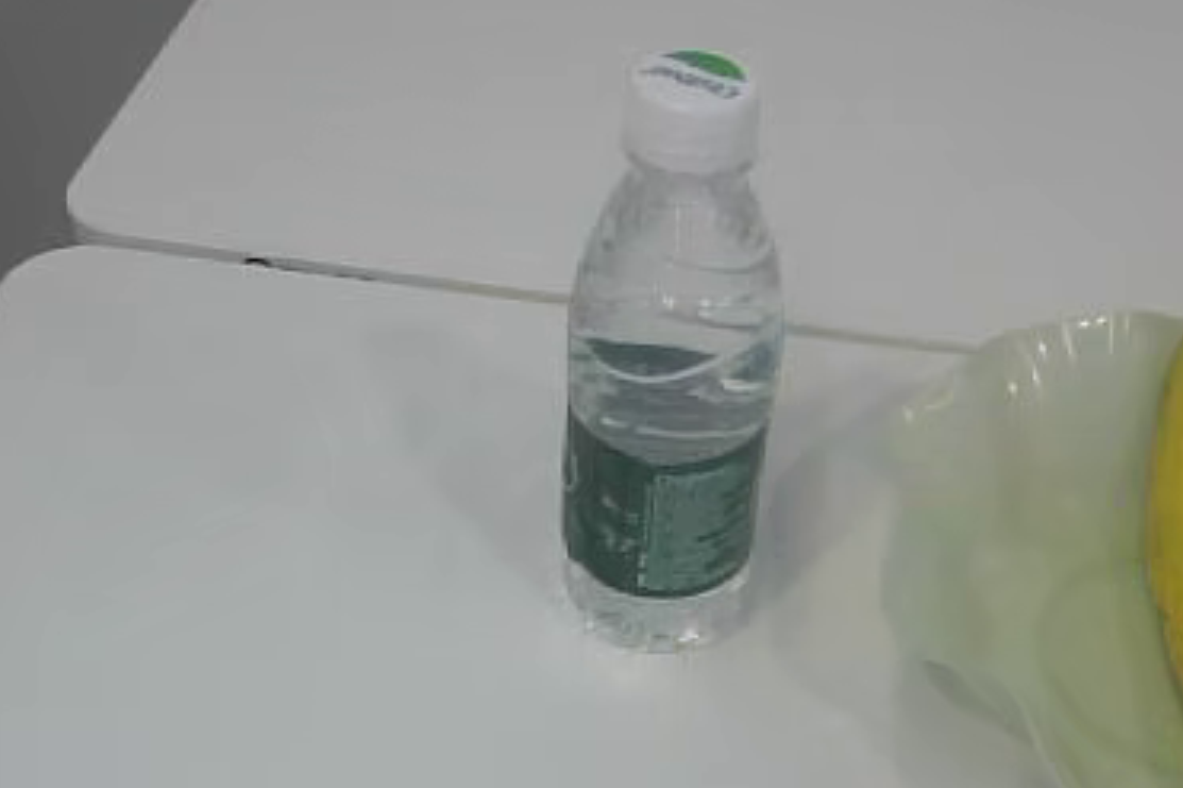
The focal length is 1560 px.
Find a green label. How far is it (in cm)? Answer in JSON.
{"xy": [658, 531], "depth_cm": 42.8}
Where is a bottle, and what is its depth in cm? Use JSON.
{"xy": [680, 288], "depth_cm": 38.8}
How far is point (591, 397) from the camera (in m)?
0.410
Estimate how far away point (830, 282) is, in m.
0.621
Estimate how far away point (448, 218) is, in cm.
62.7
